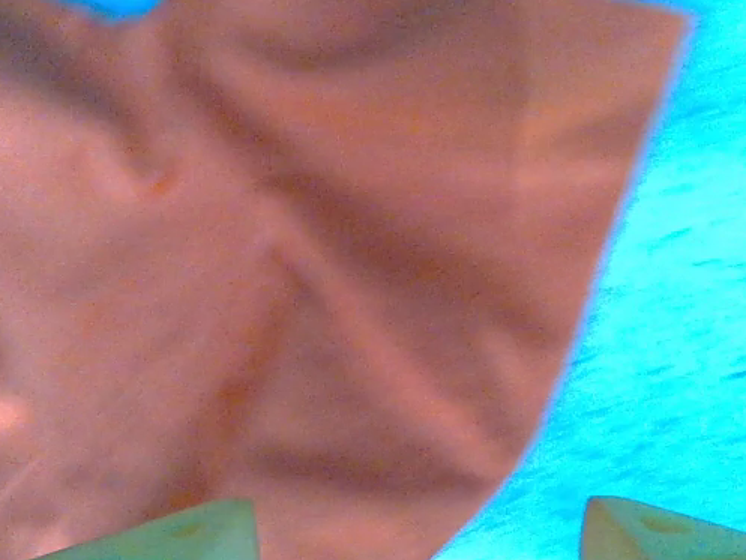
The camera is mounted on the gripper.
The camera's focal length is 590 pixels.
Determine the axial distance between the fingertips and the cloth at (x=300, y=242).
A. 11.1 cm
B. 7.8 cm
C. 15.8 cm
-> A
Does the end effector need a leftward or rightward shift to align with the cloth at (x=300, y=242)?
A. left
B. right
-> A
